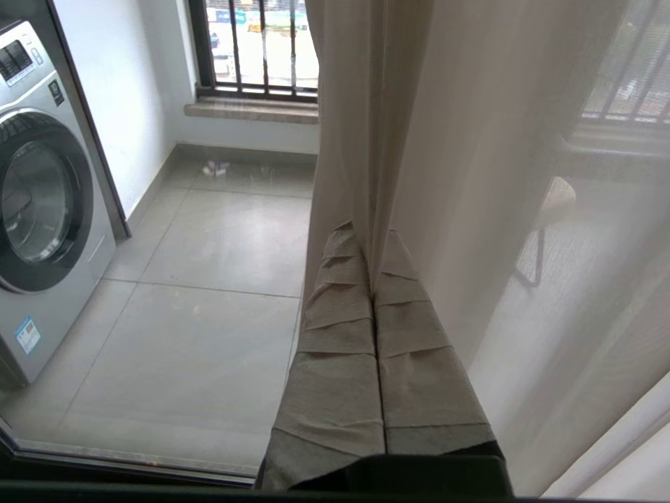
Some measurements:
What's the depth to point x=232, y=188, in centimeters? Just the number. 194.0
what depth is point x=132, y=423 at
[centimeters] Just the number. 120.3
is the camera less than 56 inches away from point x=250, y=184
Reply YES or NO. NO
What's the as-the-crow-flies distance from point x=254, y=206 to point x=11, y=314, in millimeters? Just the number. 962
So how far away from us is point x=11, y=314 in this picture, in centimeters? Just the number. 110.6
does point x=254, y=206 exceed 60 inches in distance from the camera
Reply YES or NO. YES
